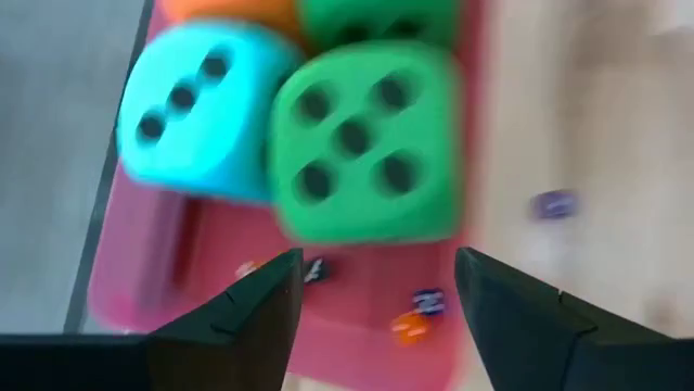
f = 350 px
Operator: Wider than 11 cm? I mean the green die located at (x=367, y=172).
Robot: Nope
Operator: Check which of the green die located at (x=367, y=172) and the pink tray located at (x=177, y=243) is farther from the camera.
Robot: pink tray
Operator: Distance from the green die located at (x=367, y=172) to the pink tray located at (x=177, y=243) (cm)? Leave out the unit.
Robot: 15.6
